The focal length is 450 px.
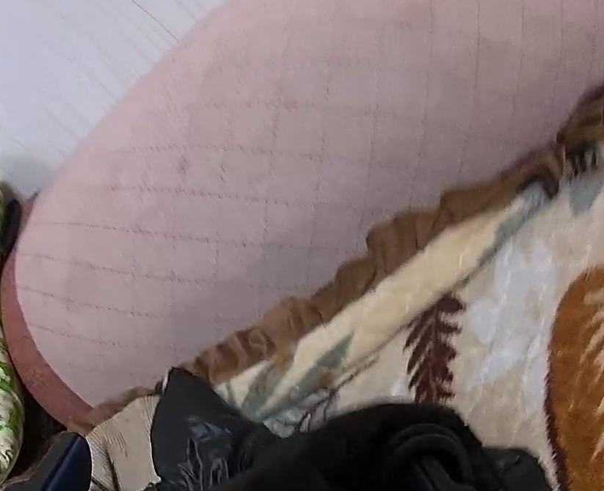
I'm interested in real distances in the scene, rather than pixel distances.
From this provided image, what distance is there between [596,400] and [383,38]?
0.262 meters

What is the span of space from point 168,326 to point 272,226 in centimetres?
12.2

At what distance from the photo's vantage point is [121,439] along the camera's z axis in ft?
1.128

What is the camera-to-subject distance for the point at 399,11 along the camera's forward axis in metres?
0.290

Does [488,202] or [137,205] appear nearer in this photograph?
[488,202]

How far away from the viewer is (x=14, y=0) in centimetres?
41.3

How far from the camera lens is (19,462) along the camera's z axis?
383 millimetres

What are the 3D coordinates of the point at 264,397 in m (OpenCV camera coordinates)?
(-0.028, 0.114, 0.326)

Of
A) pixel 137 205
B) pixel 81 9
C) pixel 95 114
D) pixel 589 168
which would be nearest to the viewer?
pixel 589 168

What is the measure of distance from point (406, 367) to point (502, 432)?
0.275 feet

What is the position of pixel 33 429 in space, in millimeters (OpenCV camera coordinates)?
(-296, 198, 402)

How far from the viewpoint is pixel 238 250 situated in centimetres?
32.7

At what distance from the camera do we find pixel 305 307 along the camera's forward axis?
1.076ft

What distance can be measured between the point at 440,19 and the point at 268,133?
0.153 m

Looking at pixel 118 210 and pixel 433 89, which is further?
pixel 118 210

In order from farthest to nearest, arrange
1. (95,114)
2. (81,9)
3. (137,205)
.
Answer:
(95,114), (81,9), (137,205)

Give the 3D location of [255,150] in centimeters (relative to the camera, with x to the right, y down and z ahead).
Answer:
(-3.2, -6.7, 31.4)

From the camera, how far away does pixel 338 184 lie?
0.308m

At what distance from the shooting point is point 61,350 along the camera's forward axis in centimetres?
36.7

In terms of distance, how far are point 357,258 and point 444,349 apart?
8.6cm

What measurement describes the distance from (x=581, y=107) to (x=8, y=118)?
0.633 m

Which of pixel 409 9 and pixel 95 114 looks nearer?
pixel 409 9

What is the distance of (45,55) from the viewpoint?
0.464 m
